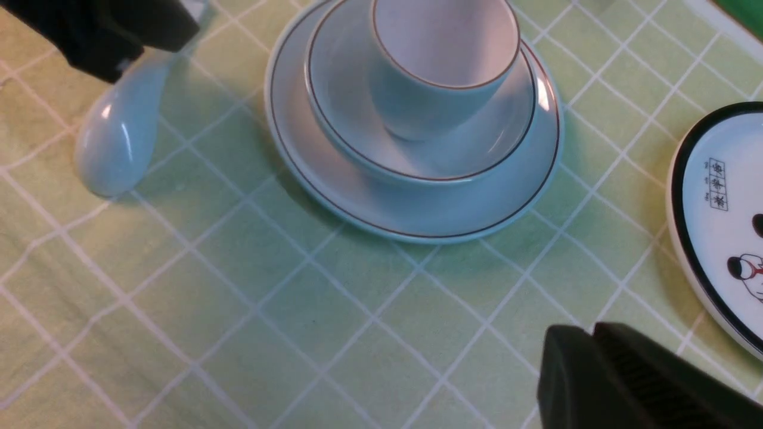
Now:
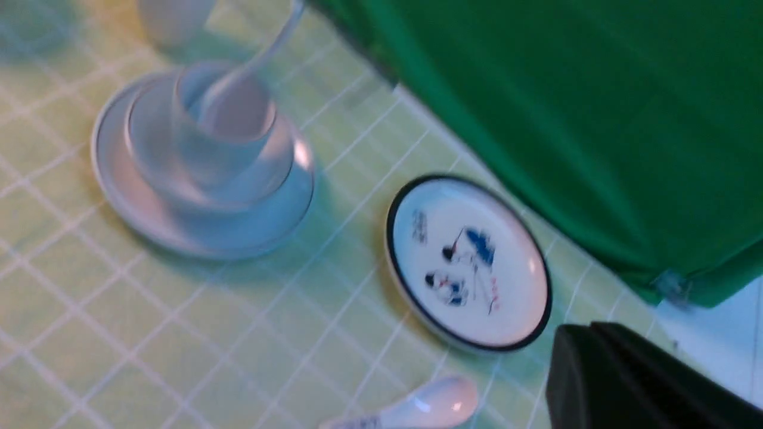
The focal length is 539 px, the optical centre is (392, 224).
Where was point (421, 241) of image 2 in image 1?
[719, 206]
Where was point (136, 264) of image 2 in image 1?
[326, 248]
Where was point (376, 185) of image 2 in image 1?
[644, 121]
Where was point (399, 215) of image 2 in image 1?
[688, 170]
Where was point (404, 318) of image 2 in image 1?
[696, 323]
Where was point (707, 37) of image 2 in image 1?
out of view
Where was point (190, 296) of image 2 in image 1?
[393, 292]
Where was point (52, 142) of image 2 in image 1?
[224, 87]
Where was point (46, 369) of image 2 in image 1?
[223, 392]
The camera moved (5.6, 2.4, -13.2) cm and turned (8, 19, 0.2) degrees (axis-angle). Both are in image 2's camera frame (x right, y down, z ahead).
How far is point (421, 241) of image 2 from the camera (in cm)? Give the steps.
Match in image 1: (719, 206)
Lens distortion: small
With the camera's turn undone = (719, 206) rotated by (-8, -19, -0.2) degrees = (510, 279)
Parallax in x = 510 - 421 = 89 px
Pixels from centre = 510 - 392 = 118 px
Depth = (focal length * move right - pixels from centre * move ahead) / parallax = (539 * 5.6 - 118 * (-13.2)) / 89 = (3018.4 - (-1557.6)) / 89 = 4576 / 89 = 51.4 cm
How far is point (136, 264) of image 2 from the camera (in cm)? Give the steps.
Match in image 1: (326, 248)
Lens distortion: small
With the camera's turn undone = (326, 248) rotated by (-8, -19, -0.2) degrees = (126, 332)
Parallax in y = 332 - 264 = 68 px
Pixels from centre = 332 - 224 = 108 px
Depth = (focal length * move down - pixels from centre * move ahead) / parallax = (539 * 2.4 - 108 * (-13.2)) / 68 = (1293.6 - (-1425.6)) / 68 = 2719.2 / 68 = 40.0 cm
